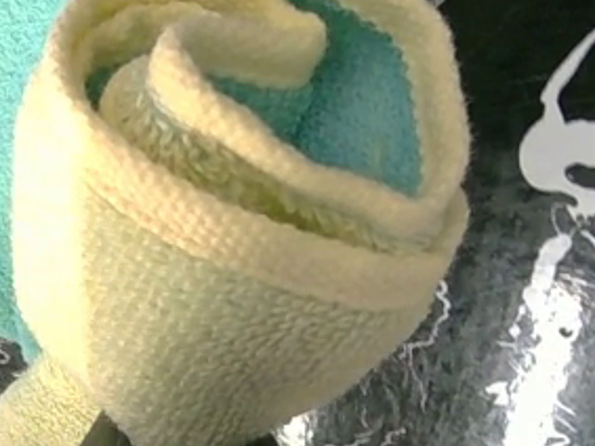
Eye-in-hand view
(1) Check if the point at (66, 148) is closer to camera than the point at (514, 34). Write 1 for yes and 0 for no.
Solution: 1
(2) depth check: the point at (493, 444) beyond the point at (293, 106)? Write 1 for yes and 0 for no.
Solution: 1
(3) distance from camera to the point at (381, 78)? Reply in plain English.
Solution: The point at (381, 78) lies at roughly 11.1cm from the camera.
